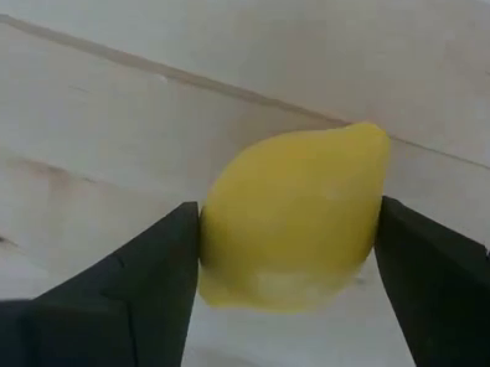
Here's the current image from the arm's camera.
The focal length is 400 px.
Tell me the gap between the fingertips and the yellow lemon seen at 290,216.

21 millimetres.

